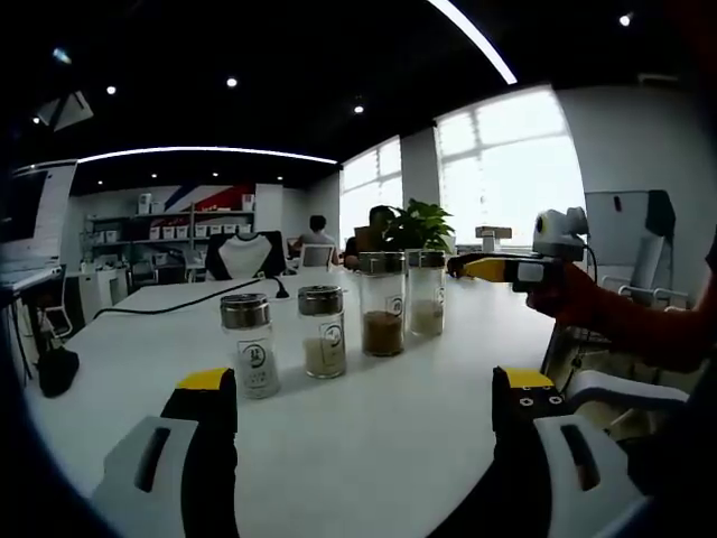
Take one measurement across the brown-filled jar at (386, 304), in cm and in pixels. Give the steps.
Real span: about 4.9 cm
Endpoints: (361, 304), (403, 304)
Apparent span = 403 - 361 = 42 px
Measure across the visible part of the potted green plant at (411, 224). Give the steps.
Real span: about 27.1 cm
Endpoints: (390, 223), (449, 226)
Apparent span = sqrt((449 - 390)^2 + (226 - 223)^2) = 59 px
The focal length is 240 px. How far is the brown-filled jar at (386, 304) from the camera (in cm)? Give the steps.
Distance = focal length * real span / apparent span = 240 * 4.9 / 42 = 28.0 cm
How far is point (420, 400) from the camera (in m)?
0.173
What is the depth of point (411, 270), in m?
0.329
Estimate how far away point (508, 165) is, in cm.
202.0
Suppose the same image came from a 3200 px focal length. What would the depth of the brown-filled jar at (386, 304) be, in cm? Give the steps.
Distance = focal length * real span / apparent span = 3200 * 4.9 / 42 = 373.3 cm
